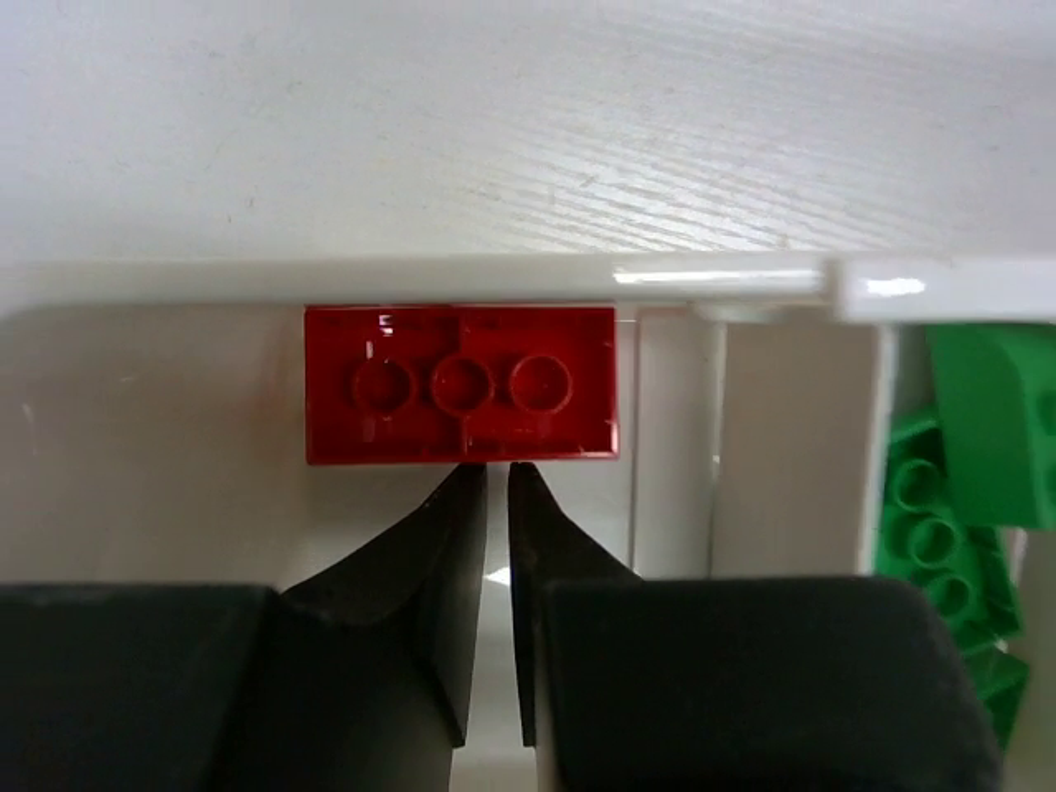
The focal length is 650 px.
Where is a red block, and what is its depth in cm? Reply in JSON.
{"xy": [405, 383], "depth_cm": 12.7}
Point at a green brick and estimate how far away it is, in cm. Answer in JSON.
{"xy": [995, 370], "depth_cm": 14.0}
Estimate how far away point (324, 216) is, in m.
0.15
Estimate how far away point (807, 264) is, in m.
0.07
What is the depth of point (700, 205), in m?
0.15
